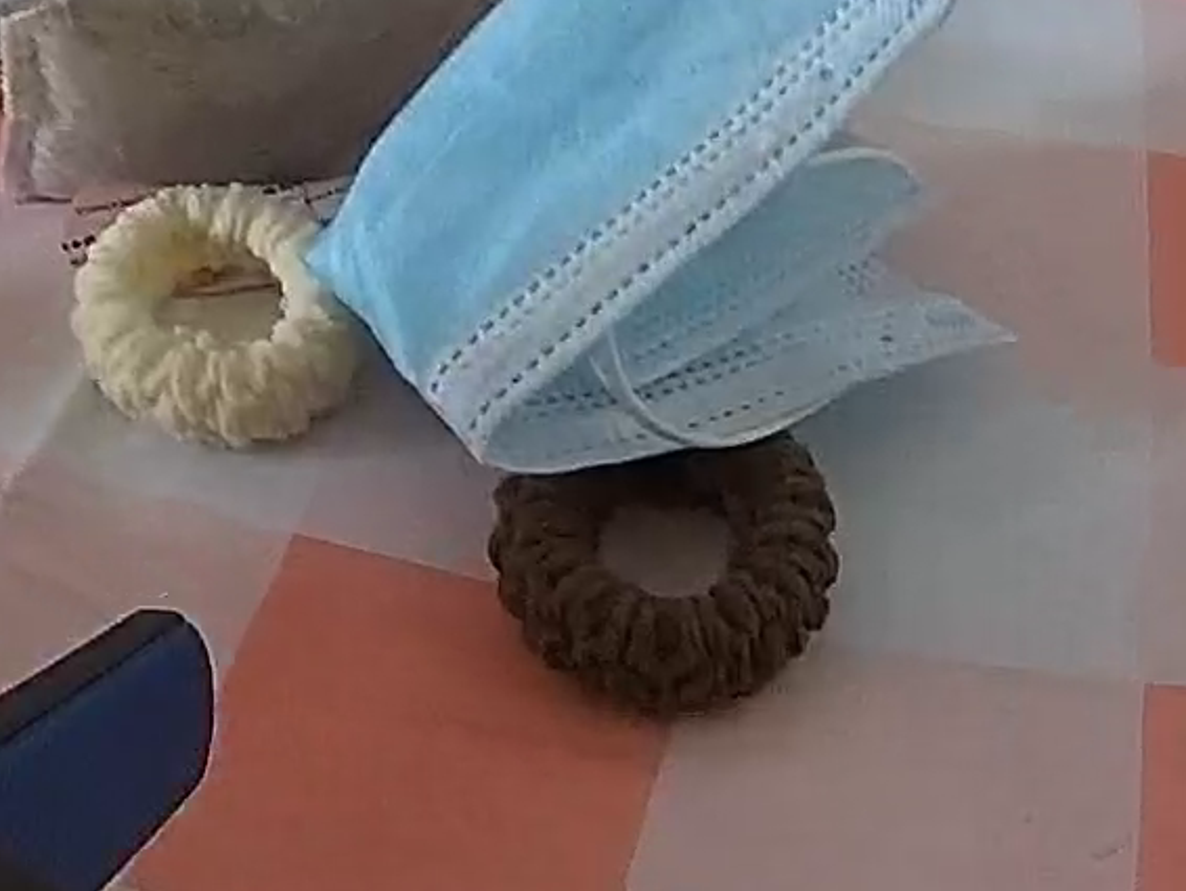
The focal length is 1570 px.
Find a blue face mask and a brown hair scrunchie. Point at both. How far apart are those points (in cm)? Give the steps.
Blue face mask: pixel (615, 242), depth ≈ 19.0 cm
Brown hair scrunchie: pixel (671, 657), depth ≈ 17.7 cm
Difference in the image plane ≈ 4.9 cm
Depth difference = 19.0 - 17.7 = 1.3 cm
Straight-line distance = sqrt(difference in the image plane^2 + depth difference^2) = sqrt(4.9^2 + 1.3^2) = 5.1 cm
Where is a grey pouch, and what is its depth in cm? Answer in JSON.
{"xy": [275, 72], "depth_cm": 22.5}
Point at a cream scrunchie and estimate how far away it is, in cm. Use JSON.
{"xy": [218, 393], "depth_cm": 20.3}
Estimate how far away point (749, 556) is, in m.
0.184
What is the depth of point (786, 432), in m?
0.200
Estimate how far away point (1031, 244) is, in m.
0.251
